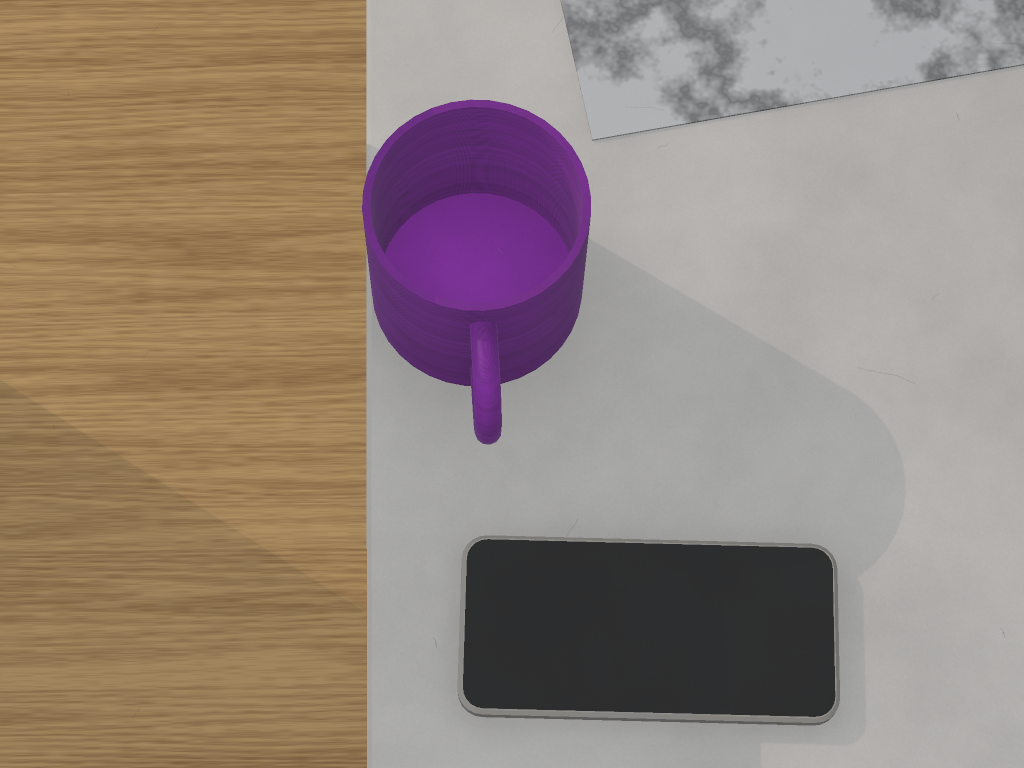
Find the distance between the spot at pixel 511,109 and the mug at 477,241.
Options: 0.041 m | 0.082 m
Answer:
0.082 m
Find the distance between the spot at pixel 817,67 and the phone at 649,630.
Options: 0.165 m | 0.556 m | 0.371 m | 0.248 m
Answer:
0.248 m
Find the distance between the spot at pixel 709,31 and the spot at pixel 573,709.
Options: 0.520 m | 0.289 m
Answer:
0.289 m
Find the distance between the spot at pixel 955,52 and the spot at pixel 421,135.
Options: 0.497 m | 0.238 m | 0.344 m | 0.165 m
Answer:
0.238 m
If I'm looking through this camera, how far away is the spot at pixel 573,709?
Options: 0.892 m | 0.553 m
Answer:
0.892 m
which is deeper the spot at pixel 216,245 or the mug at 477,241
Options: the spot at pixel 216,245 | the mug at 477,241
Answer:
the spot at pixel 216,245
please estimate depth for the phone at 649,630
Options: 1.297 m | 0.902 m | 0.628 m
Answer:
0.902 m
